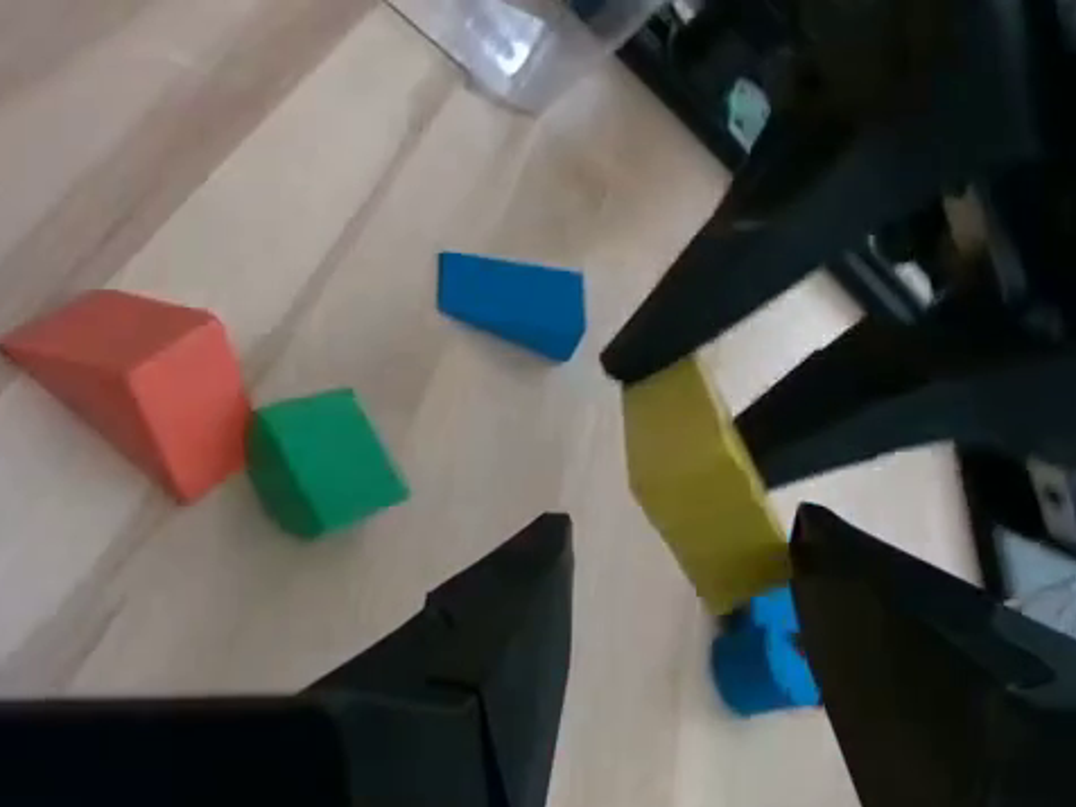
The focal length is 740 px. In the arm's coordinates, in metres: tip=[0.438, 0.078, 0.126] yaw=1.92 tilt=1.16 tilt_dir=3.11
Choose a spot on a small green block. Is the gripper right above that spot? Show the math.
Small green block: at (322, 471)
Going straight down, the gripper lands at: (684, 535)
Offset right in the picture ≈ -0.022 m
Offset up in the picture ≈ 0.057 m
Picture right, in the arm's axes = (cos(yaw), sin(yaw)) = (cos(1.92), sin(1.92)) = (-0.342, 0.940)
Picture up, in the arm's axes = (-sin(yaw), cos(yaw)) = (-0.940, -0.342)
Move = offset right × picture right + offset up × picture up = -0.022 × (-0.342, 0.940) + 0.057 × (-0.940, -0.342) = (-0.046, -0.040) m
New position = tip + move = (0.438, 0.078) + (-0.046, -0.040) = (0.392, 0.038) m
Length of the move = √((-0.046)² + (-0.040)²) = 0.061 m
Lined up (within 0.02 m)? 0.061 ≥ 0.02, so no
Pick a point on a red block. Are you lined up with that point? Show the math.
Red block: at (125, 353)
Going straight down, the gripper lands at: (684, 535)
Offset right in the picture ≈ -0.075 m
Offset up in the picture ≈ 0.067 m
Picture right, in the arm's axes = (cos(yaw), sin(yaw)) = (cos(1.92), sin(1.92)) = (-0.342, 0.940)
Picture up, in the arm's axes = (-sin(yaw), cos(yaw)) = (-0.940, -0.342)
Move = offset right × picture right + offset up × picture up = -0.075 × (-0.342, 0.940) + 0.067 × (-0.940, -0.342) = (-0.037, -0.093) m
New position = tip + move = (0.438, 0.078) + (-0.037, -0.093) = (0.401, -0.015) m
Length of the move = √((-0.037)² + (-0.093)²) = 0.100 m
Lined up (within 0.02 m)? 0.100 ≥ 0.02, so no
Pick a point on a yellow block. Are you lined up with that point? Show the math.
Yellow block: at (699, 489)
Going straight down, the gripper lands at: (684, 535)
Offset right in the picture ≈ -0.004 m
Offset up in the picture ≈ 0.003 m
Picture right, in the arm's axes = (cos(yaw), sin(yaw)) = (cos(1.92), sin(1.92)) = (-0.342, 0.940)
Picture up, in the arm's axes = (-sin(yaw), cos(yaw)) = (-0.940, -0.342)
Move = offset right × picture right + offset up × picture up = -0.004 × (-0.342, 0.940) + 0.003 × (-0.940, -0.342) = (-0.001, -0.005) m
New position = tip + move = (0.438, 0.078) + (-0.001, -0.005) = (0.437, 0.073) m
Length of the move = √((-0.001)² + (-0.005)²) = 0.005 m
Lined up (within 0.02 m)? 0.005 < 0.02, so yes
